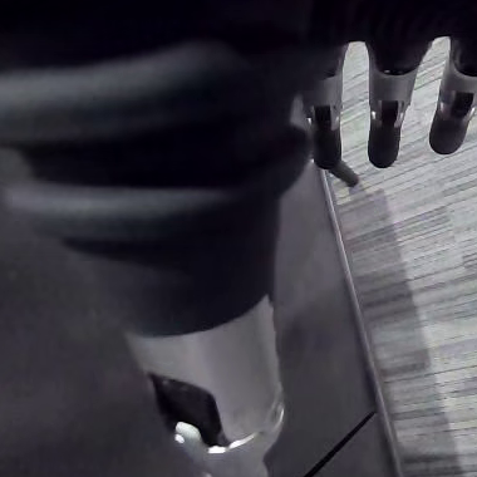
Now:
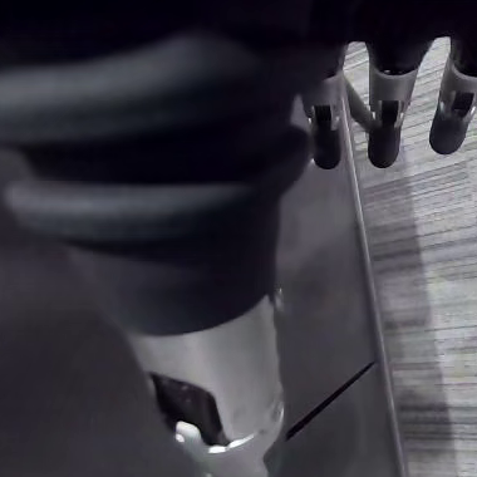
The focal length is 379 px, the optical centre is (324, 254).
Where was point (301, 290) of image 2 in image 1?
[293, 343]
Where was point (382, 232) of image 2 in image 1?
[371, 280]
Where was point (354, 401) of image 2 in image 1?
[356, 454]
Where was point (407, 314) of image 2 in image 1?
[406, 359]
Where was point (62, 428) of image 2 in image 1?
out of view
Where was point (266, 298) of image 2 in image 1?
on the gripper
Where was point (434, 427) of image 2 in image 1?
out of view
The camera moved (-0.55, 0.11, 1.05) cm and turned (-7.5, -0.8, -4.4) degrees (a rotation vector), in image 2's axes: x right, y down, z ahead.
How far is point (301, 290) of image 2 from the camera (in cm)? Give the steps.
In image 1: (293, 343)
Lens distortion: small
Without the rotation = (293, 343) rotated by (7.5, 0.8, 4.4) degrees = (294, 290)
Shift in x = 294 - 301 = -7 px, too small to triangulate
Depth ≈ 24.5 cm
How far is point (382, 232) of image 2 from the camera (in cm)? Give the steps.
In image 1: (371, 280)
Lens distortion: small
Without the rotation = (371, 280) rotated by (7.5, 0.8, 4.4) degrees = (376, 234)
Shift in x = 376 - 382 = -6 px, too small to triangulate
Depth ≈ 65.5 cm
